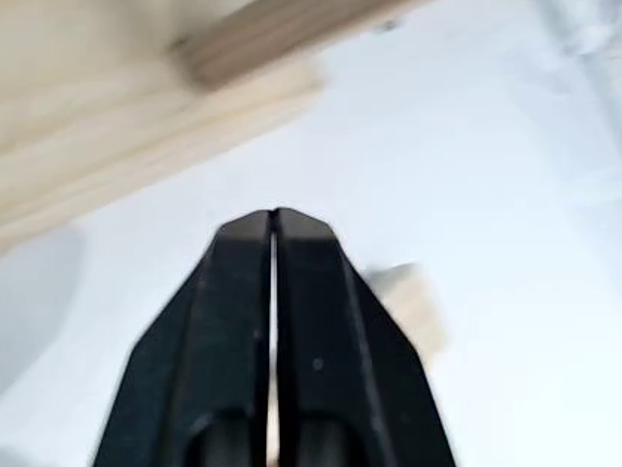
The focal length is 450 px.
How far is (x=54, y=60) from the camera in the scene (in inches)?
4.63

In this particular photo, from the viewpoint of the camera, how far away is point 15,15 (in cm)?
11.3

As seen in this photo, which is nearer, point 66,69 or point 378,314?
point 378,314

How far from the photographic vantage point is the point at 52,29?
0.12 m

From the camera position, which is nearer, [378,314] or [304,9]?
[378,314]

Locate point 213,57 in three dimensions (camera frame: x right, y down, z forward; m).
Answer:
(-0.030, -0.055, 0.135)

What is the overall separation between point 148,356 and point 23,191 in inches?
2.65

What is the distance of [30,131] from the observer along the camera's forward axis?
0.11 meters

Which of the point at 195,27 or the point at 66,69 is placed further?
the point at 195,27

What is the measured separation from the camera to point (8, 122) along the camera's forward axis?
105 millimetres

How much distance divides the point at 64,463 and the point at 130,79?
0.11 m

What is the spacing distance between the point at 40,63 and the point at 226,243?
8.3 cm

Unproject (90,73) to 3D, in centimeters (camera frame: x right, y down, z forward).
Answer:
(-6.5, -4.7, 12.4)

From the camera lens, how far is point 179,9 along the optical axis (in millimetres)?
155

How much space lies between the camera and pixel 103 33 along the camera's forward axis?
0.13 meters

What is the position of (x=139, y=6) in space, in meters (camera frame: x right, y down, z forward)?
(-0.058, -0.077, 0.143)

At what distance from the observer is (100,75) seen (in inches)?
4.97

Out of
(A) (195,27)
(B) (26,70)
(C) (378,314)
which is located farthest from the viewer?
(A) (195,27)

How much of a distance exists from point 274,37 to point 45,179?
0.236 feet

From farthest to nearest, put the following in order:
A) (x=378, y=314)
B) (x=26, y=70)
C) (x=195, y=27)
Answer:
1. (x=195, y=27)
2. (x=26, y=70)
3. (x=378, y=314)

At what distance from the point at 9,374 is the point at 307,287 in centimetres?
9.0

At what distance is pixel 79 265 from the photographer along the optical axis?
0.427 ft
